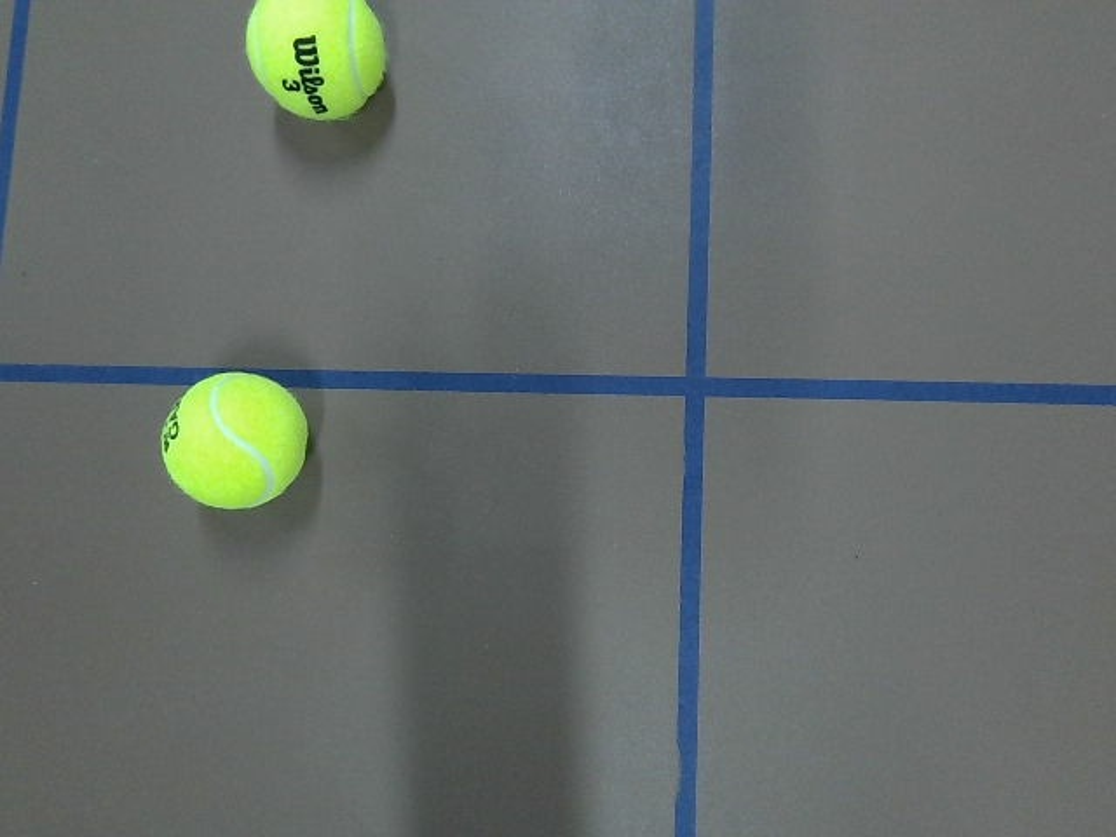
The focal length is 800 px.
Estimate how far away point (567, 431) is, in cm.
42.2
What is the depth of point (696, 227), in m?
0.424
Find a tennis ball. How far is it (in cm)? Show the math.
Position in the image: (234, 435)
Edges: (235, 372), (235, 508)
Span in pixels = 508 - 372 = 136 px
Real span ≈ 6.6 cm
Distance = focal length · real span / span in pixels = 800 · 6.6 / 136 = 38.8 cm
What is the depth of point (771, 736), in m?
0.400
